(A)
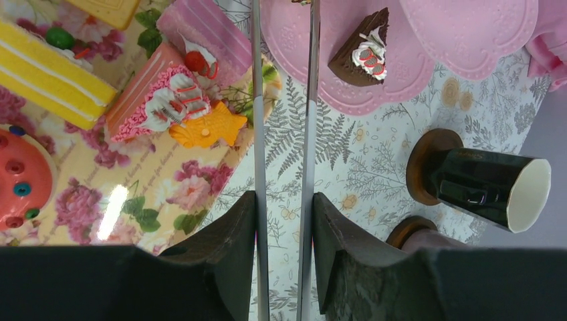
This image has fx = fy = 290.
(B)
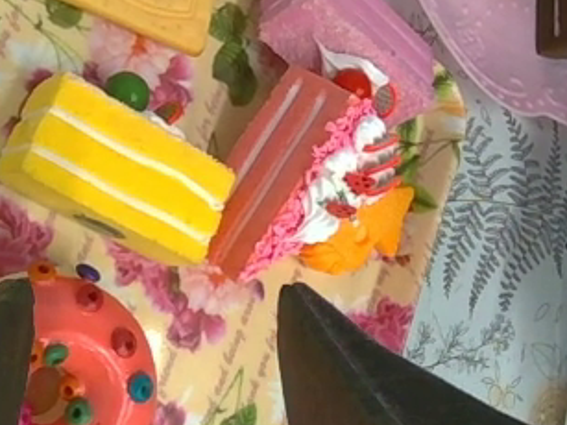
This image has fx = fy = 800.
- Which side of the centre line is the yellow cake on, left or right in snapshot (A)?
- Left
